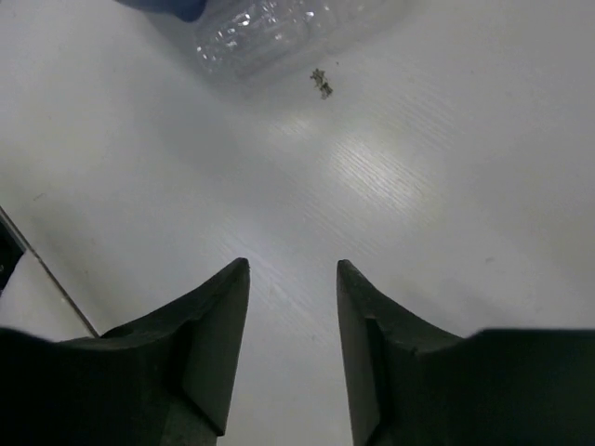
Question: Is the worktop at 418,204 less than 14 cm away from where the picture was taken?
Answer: Nope

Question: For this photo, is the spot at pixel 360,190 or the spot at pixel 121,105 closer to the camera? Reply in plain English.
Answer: I'd say the spot at pixel 360,190.

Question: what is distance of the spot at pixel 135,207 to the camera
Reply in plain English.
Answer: It's about 42.3 cm away.

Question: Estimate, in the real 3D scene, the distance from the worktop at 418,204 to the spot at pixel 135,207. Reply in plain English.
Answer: I'd say 31.7 cm.

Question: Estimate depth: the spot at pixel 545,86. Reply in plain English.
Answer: Approximately 26.1 cm.

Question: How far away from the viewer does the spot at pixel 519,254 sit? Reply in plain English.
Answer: Somewhere near 26.4 cm.

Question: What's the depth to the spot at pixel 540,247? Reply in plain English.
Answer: 25.9 cm or so.

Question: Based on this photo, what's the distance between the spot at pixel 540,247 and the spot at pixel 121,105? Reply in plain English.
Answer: They're about 45.9 cm apart.

